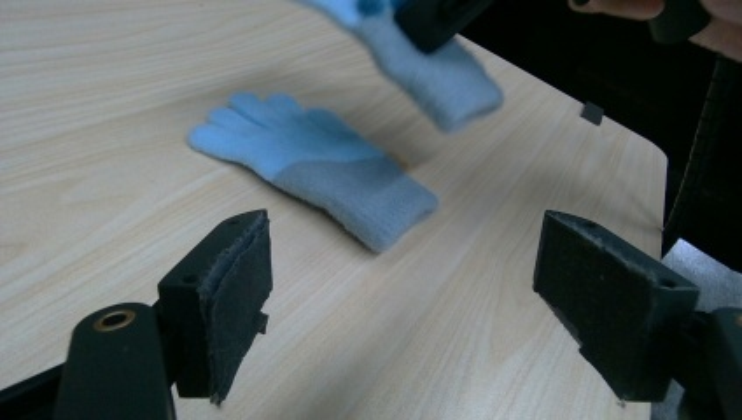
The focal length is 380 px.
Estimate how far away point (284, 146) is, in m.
0.205
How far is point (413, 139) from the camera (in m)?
0.267
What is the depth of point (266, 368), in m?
0.136
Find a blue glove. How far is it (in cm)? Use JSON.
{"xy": [294, 144], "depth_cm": 20.8}
